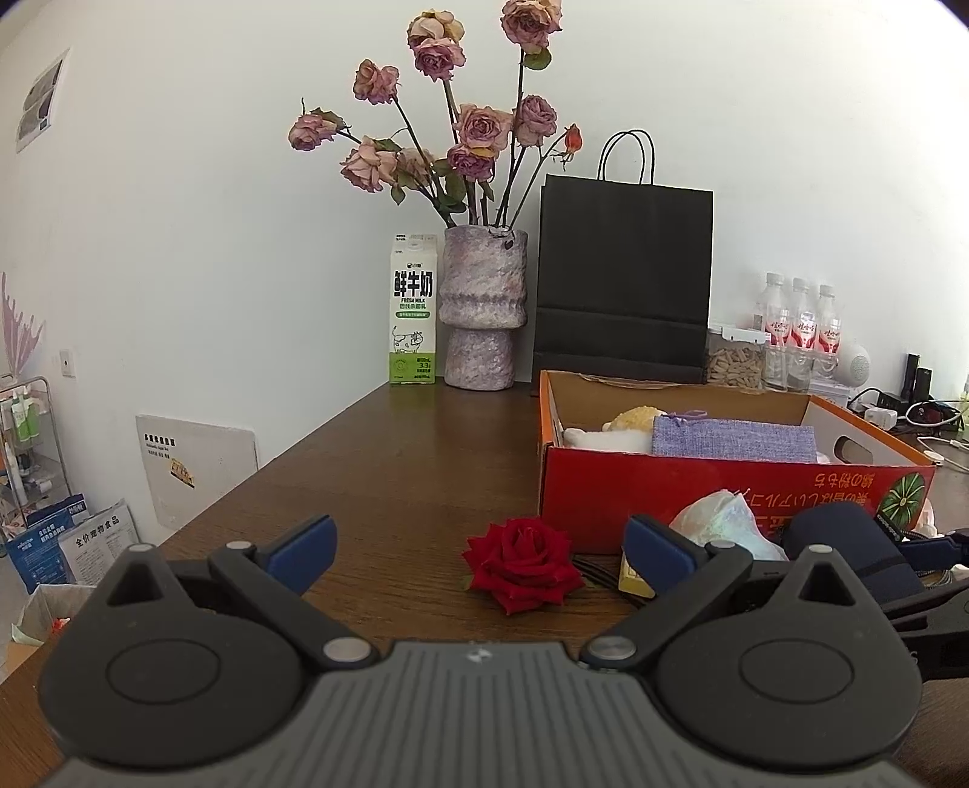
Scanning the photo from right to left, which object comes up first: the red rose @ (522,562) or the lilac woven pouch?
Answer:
the lilac woven pouch
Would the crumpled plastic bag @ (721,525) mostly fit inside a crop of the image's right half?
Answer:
yes
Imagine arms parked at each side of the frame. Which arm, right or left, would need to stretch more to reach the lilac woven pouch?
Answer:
left
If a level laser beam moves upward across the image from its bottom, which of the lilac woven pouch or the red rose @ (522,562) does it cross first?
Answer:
the red rose
